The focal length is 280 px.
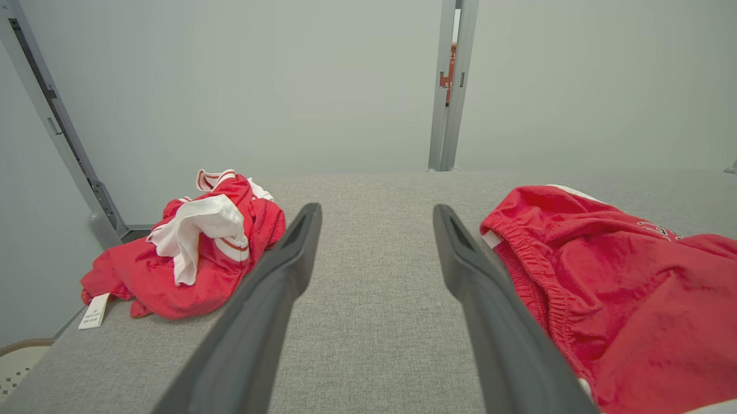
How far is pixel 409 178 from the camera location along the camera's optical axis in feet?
1.52

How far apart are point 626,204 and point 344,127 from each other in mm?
592

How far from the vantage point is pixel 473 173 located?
1.565 ft

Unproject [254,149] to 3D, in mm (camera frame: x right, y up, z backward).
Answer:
(-312, 136, -764)

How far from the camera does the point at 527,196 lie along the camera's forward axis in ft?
1.03

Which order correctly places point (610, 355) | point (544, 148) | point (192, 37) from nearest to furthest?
point (610, 355) → point (192, 37) → point (544, 148)

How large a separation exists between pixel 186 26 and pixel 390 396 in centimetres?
80.1

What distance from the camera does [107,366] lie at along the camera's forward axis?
0.21 m

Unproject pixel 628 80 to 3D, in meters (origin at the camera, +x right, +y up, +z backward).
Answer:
(0.684, 0.313, -0.709)

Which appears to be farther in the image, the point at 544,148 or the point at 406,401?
the point at 544,148

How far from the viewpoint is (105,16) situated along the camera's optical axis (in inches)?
23.29

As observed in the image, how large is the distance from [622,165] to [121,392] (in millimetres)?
1173

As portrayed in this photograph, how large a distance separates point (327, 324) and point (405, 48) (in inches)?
25.18

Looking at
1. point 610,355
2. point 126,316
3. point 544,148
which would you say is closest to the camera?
point 610,355

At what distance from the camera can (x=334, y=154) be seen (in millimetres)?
780

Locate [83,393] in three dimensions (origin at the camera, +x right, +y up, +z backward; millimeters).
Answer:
(-208, -143, -189)

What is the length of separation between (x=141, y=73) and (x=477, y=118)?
0.85 m

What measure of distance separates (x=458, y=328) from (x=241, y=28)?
2.387 ft

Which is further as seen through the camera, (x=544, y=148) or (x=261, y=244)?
(x=544, y=148)

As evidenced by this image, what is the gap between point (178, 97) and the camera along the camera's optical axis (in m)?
0.69

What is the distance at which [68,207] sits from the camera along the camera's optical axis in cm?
55.0

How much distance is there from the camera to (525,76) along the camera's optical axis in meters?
0.70

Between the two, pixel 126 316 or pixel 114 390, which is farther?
pixel 126 316
